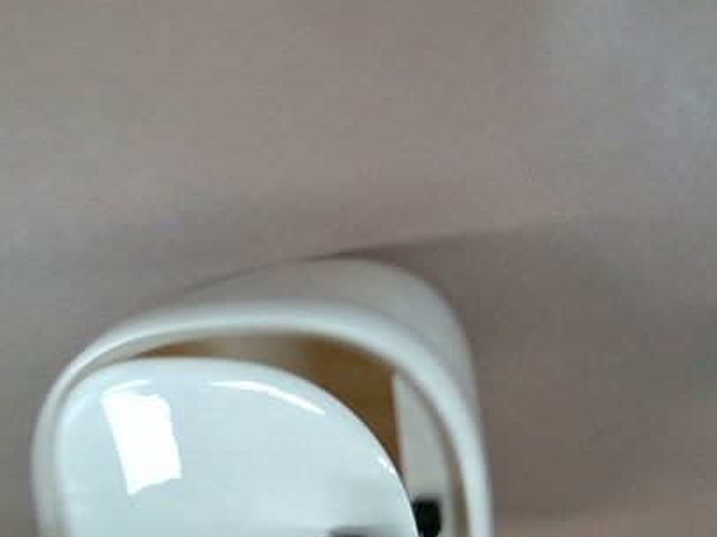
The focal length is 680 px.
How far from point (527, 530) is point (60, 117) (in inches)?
11.01

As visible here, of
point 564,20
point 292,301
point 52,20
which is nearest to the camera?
point 292,301

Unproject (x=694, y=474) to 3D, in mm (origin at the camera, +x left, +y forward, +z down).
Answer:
(-150, 290, 92)

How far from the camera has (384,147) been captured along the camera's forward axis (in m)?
0.287

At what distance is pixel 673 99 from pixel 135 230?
0.763ft

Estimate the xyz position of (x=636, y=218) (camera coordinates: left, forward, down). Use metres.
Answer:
(-0.114, 0.276, -0.021)

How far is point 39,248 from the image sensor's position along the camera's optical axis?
31.8cm

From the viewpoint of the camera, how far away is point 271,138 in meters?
0.294

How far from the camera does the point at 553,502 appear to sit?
0.302 metres

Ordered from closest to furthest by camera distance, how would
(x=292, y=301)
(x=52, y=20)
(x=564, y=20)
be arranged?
(x=292, y=301), (x=564, y=20), (x=52, y=20)

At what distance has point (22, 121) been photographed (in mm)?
308

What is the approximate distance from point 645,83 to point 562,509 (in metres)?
0.188

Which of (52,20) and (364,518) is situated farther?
(52,20)

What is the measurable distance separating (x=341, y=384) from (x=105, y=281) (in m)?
0.192

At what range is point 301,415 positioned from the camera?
14.7 centimetres

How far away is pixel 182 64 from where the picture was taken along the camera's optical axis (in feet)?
0.966

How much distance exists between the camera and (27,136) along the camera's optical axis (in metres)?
0.309

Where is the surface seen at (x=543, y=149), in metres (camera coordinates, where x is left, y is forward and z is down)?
(-0.075, 0.278, -0.048)

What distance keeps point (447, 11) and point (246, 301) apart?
0.542ft

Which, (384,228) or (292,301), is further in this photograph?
(384,228)

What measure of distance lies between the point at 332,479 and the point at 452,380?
3.8 centimetres

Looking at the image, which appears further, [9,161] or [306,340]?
[9,161]

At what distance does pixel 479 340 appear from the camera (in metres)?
0.295
